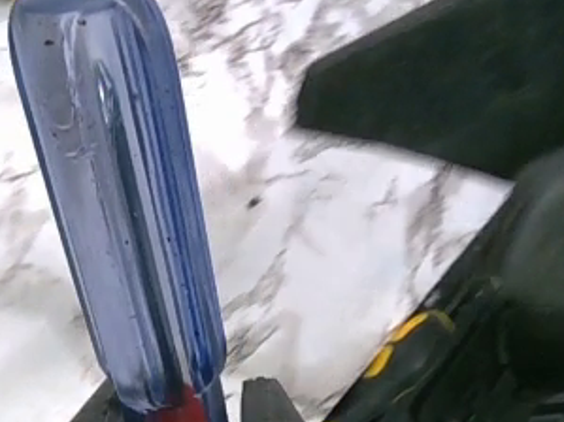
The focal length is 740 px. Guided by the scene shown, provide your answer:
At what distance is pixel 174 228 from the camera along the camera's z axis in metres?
0.10

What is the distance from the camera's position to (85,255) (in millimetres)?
93

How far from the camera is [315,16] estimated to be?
43.8cm

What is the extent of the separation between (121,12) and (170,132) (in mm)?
16

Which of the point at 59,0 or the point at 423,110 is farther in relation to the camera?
the point at 423,110

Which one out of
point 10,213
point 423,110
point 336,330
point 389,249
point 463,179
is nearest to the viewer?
point 423,110

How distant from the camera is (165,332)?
0.10 metres

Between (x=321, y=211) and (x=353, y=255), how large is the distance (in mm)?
31

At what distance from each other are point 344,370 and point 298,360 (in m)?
0.03

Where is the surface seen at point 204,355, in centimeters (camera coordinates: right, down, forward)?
(-1.1, 2.1, 10.6)

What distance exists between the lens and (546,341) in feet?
1.42

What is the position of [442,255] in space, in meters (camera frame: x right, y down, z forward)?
(0.098, 0.028, 0.460)

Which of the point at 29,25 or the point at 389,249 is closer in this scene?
the point at 29,25

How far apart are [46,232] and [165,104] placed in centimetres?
24.5

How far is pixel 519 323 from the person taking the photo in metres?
0.45

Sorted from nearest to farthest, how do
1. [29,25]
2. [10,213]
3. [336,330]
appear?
[29,25] → [10,213] → [336,330]

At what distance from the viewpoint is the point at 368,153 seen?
17.35 inches

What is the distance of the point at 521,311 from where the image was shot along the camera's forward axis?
1.497 ft

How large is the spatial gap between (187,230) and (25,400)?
234 mm

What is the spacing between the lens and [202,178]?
0.37 meters

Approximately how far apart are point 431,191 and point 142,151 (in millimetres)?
390

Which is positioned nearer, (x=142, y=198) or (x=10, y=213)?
(x=142, y=198)

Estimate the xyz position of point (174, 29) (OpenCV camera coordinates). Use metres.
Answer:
(-0.054, -0.090, 0.380)
